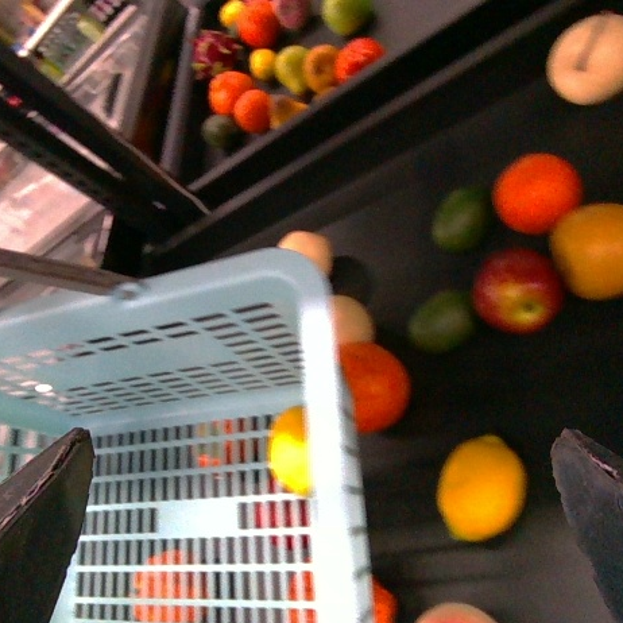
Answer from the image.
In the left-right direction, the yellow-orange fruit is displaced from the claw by 16.6 centimeters to the right.
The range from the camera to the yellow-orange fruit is 45.0 centimeters.
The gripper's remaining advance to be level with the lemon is 26.1 centimeters.
